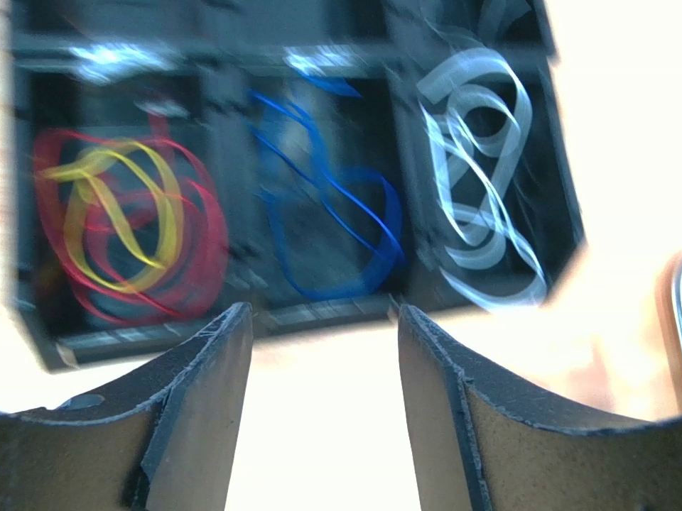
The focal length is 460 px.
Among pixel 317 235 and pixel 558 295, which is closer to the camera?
pixel 317 235

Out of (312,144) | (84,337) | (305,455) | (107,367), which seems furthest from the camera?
(312,144)

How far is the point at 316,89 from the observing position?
30.9cm

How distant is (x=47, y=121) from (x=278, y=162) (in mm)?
154

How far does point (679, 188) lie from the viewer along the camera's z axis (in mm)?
469

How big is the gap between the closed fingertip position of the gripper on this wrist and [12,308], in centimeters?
18.3

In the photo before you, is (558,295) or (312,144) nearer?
(312,144)

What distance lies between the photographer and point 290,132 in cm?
36.2

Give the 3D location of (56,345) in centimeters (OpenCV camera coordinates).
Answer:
(-16.4, 5.2, 25.8)

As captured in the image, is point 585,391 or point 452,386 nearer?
point 452,386

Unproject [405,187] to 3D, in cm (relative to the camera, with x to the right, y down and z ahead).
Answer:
(4.2, -4.4, 30.4)

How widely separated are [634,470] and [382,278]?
0.303 metres

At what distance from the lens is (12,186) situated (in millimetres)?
236

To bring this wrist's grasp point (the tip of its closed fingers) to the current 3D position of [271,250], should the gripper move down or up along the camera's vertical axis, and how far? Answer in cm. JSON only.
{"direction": "up", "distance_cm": 2.4}

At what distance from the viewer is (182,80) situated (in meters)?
0.284

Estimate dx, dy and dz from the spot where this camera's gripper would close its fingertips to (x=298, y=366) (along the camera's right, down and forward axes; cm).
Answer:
(-2.7, 6.2, 19.3)

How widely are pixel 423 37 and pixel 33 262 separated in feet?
0.909

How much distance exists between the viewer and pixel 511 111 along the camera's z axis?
0.364 m

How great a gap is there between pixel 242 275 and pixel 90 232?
0.403 ft

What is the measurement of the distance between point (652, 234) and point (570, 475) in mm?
488

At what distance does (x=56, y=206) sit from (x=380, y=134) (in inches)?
8.69

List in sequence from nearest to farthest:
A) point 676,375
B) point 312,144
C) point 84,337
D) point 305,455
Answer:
point 84,337
point 305,455
point 312,144
point 676,375

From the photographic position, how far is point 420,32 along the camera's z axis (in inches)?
12.28

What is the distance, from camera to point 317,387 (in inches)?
13.52

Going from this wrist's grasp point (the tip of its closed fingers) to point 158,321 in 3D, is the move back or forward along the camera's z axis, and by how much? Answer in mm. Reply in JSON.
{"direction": "forward", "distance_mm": 134}

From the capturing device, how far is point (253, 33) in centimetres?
28.0

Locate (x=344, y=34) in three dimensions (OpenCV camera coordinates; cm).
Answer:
(0.2, -14.5, 30.2)
